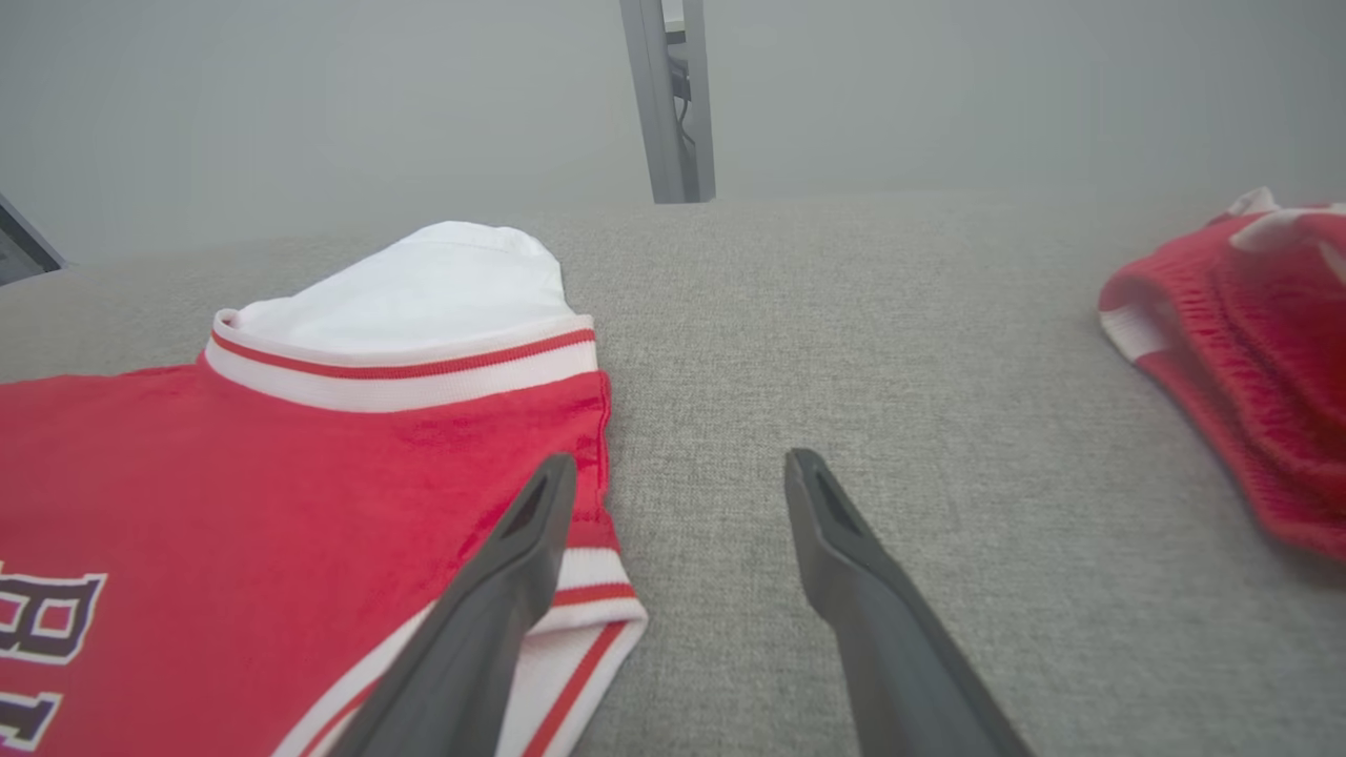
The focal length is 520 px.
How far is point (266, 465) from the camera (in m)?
0.155
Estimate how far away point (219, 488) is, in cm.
15.3
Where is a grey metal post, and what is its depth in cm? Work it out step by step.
Pixel: (661, 103)
Endpoints: (637, 103), (709, 98)
Size in pixels = sqrt((709 - 637)^2 + (103 - 98)^2) = 72 px
Actual size: about 7.1 cm
Distance from the camera = focal length * actual size / size in pixels = 520 * 7.1 / 72 = 51.3 cm
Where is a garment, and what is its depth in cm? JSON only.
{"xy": [262, 474], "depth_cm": 15.3}
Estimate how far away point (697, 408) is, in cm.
16.1
